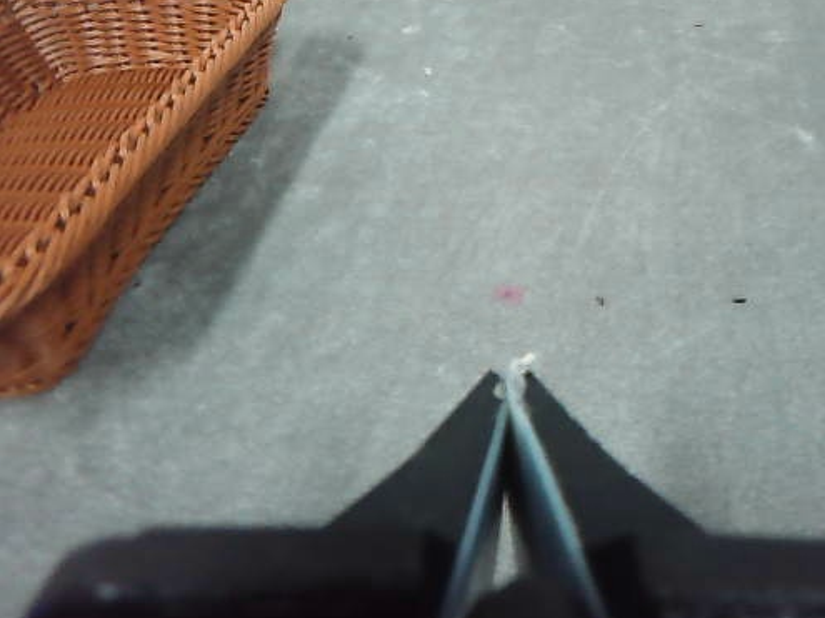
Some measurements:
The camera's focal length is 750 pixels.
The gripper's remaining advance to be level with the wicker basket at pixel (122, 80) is 13.5 in.
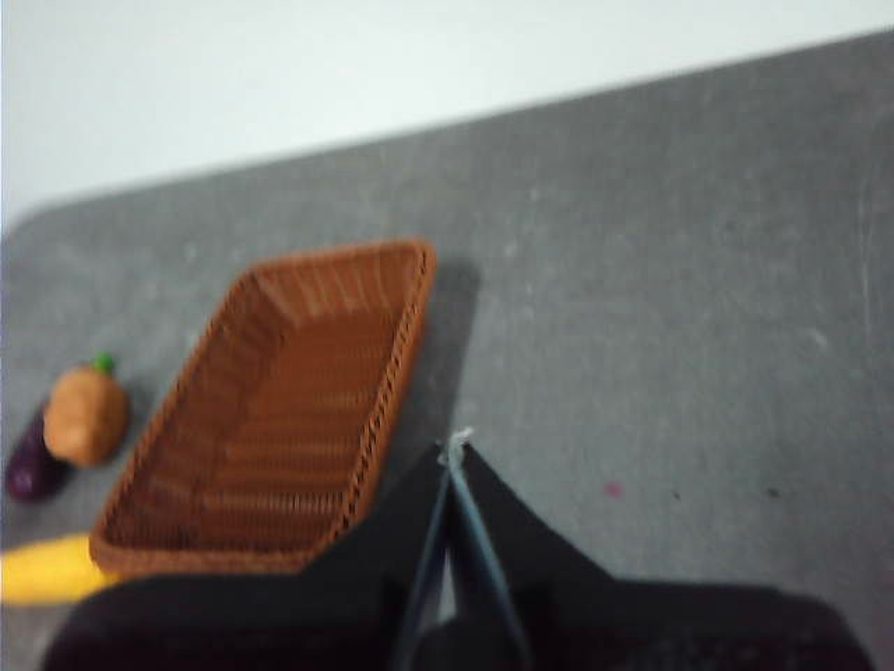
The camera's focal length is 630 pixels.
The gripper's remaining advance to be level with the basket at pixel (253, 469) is 11.7 in.
